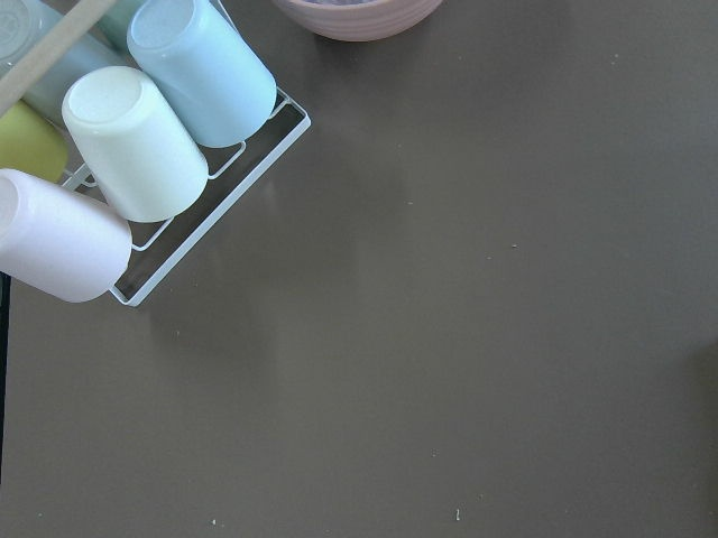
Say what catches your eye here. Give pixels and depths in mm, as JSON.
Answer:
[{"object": "cup rack", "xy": [220, 220], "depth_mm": 410}]

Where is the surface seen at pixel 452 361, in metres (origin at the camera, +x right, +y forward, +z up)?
(0.065, 0.364, -0.062)

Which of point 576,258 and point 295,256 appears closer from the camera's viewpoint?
point 576,258

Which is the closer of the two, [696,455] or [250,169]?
[696,455]

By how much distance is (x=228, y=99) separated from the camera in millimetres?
312

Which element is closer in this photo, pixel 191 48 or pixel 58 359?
pixel 191 48

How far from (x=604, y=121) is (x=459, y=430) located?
250mm

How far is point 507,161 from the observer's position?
39.0 cm

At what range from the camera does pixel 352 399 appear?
1.207ft

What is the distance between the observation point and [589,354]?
35.3 centimetres

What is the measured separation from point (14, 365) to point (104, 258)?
0.182m

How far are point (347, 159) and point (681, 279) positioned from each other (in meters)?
0.252

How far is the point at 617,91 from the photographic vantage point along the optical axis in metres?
0.392

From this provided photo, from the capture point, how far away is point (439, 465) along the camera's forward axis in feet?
1.155

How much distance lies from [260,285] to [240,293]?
1.7cm

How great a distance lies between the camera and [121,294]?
40.5 cm

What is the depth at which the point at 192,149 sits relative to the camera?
324mm

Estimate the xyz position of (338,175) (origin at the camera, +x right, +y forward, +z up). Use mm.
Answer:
(-17, 405, 75)
